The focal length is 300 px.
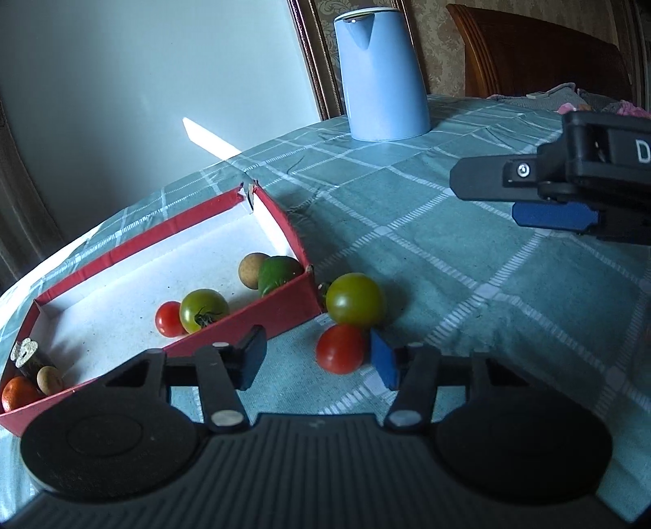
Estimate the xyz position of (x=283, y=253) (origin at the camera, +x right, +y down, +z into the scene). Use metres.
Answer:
(-0.027, -0.004, 0.248)

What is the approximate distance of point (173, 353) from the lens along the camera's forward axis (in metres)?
0.152

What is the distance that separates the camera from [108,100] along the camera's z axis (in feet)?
2.645

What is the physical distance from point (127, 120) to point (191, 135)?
0.877 ft

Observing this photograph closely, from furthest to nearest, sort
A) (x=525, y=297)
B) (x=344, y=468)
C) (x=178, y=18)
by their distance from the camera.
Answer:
(x=178, y=18)
(x=525, y=297)
(x=344, y=468)

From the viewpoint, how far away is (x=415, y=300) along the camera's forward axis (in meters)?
0.180

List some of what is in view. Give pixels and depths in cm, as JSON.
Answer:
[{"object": "green tomato", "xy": [355, 300], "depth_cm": 15.9}, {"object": "blue kettle", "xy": [380, 73], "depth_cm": 40.2}, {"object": "red tray", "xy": [260, 311], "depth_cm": 16.8}, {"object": "red cherry tomato", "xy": [341, 349], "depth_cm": 14.5}]

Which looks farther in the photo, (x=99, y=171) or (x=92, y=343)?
(x=99, y=171)

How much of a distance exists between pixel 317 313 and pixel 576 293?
17.1 cm

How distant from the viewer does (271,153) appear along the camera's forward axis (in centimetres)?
55.0

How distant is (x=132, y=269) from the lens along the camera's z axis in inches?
11.63

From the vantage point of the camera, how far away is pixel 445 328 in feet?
0.512

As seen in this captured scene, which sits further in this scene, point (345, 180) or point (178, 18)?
point (178, 18)

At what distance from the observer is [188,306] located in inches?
7.14

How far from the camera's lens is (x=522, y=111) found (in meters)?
0.503

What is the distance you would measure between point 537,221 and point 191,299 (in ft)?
0.742

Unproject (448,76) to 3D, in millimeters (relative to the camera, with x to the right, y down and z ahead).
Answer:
(541, -746, 998)

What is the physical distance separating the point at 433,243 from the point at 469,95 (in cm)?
117.0
